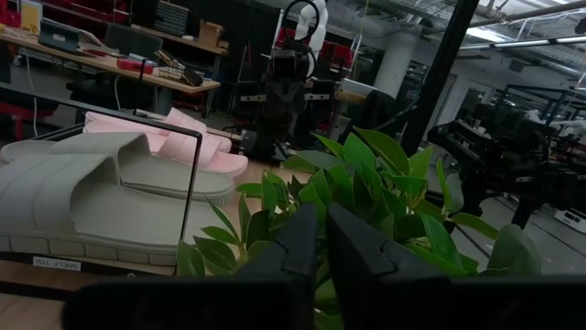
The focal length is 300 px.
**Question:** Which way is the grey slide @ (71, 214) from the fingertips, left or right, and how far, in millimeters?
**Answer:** left: 207 mm

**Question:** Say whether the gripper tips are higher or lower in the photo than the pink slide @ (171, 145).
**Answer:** lower

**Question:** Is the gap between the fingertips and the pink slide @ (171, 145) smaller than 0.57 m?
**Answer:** yes

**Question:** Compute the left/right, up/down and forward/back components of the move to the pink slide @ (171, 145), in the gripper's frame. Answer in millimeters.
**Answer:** left: 195 mm / down: 64 mm / forward: 329 mm

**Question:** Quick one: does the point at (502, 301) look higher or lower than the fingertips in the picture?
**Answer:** lower

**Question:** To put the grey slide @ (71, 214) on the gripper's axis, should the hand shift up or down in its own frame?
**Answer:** down

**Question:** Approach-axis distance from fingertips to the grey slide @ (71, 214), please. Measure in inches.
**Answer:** 5.2 in

